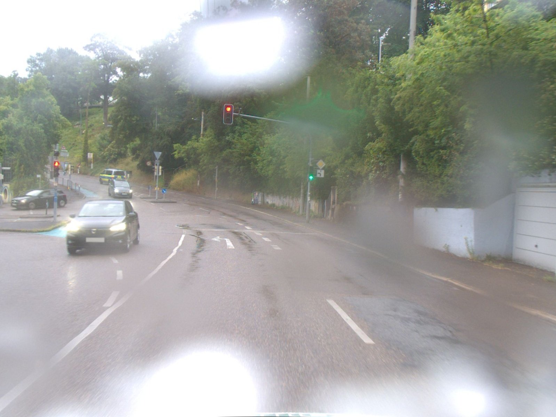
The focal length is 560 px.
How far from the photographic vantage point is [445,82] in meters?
17.7

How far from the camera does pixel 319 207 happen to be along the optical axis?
37.1 metres

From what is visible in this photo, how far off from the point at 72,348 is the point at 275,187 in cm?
4131

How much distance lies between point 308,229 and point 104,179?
4948 cm

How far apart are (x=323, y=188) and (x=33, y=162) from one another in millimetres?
32307

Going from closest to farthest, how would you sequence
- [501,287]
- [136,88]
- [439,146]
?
[501,287] < [439,146] < [136,88]

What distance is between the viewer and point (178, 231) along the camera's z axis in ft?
87.8

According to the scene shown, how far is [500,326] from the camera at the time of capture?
828 cm

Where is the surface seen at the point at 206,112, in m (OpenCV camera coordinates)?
(-7.79, -9.92, 60.53)

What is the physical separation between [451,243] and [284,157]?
24.5 m

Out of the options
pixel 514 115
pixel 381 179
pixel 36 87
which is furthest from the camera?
pixel 36 87

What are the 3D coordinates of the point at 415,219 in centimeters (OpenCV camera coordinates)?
(531, 41, 2187)

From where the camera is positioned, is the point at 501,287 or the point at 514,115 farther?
the point at 514,115

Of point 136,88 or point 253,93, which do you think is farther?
point 136,88

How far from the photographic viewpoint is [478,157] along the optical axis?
1732 centimetres

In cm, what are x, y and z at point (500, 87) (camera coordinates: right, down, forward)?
(593, -309, 1515)

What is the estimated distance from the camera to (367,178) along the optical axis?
29.3 m

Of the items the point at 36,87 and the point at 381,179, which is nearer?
the point at 381,179

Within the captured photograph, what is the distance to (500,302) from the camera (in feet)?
35.6

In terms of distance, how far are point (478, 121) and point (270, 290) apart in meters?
10.2

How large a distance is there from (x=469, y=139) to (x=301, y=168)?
21.4 metres

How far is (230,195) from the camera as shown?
194 feet

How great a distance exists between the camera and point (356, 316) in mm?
8293
